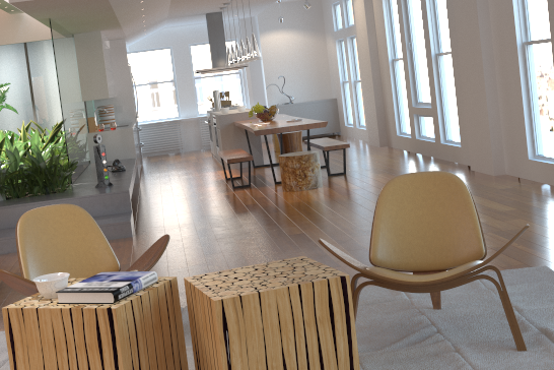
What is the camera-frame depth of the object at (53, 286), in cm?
375.3
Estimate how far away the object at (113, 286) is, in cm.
368.5
